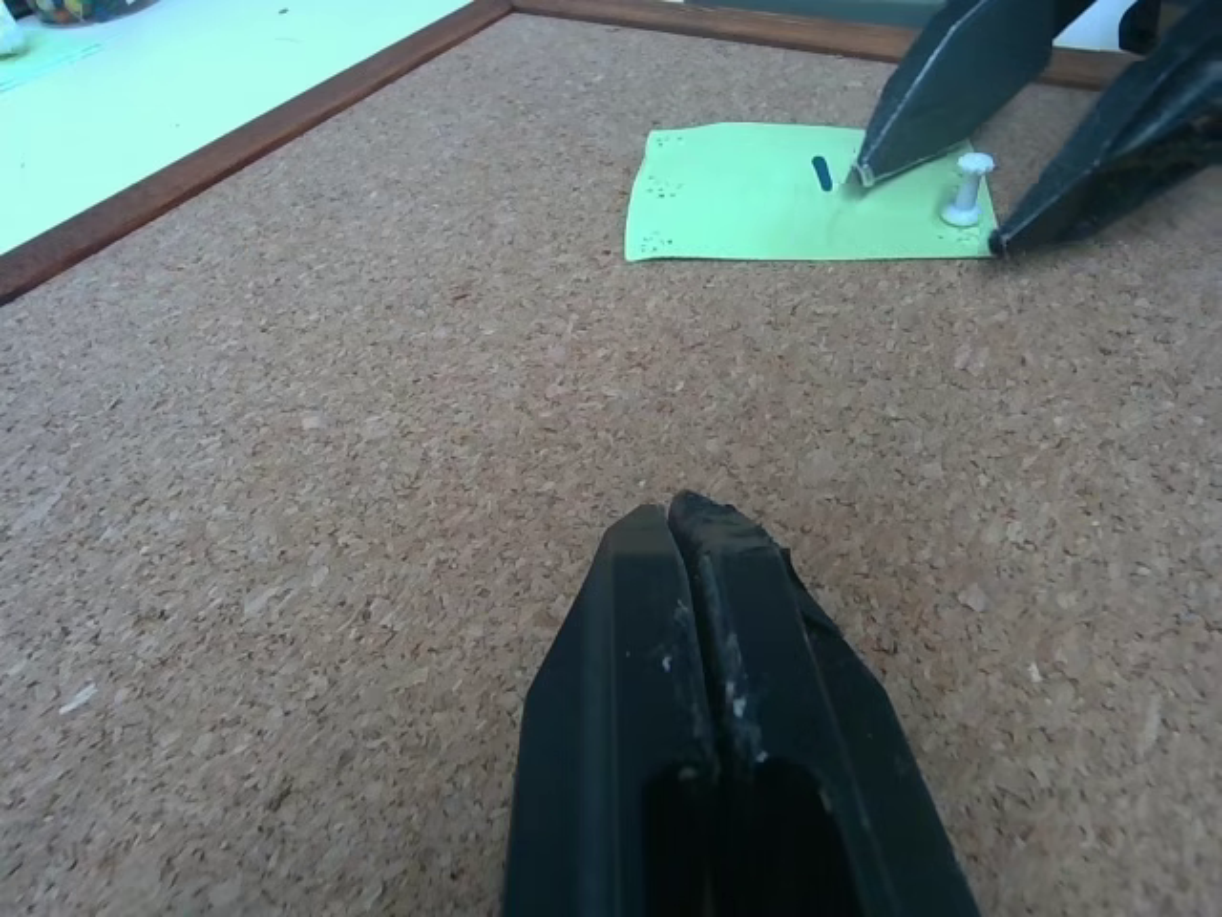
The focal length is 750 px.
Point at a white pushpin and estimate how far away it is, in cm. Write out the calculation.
Location: (961, 211)
Opposite edges: (957, 226), (979, 153)
Size in the image = sqrt((979 - 957)^2 + (226 - 153)^2) = 76 px
True size: about 1.4 cm
Distance = focal length * true size / size in the image = 750 * 1.4 / 76 = 13.8 cm
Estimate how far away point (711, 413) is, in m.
0.123
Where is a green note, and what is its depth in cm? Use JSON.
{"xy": [722, 190], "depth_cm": 16.7}
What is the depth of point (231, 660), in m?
0.103
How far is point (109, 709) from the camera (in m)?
0.100
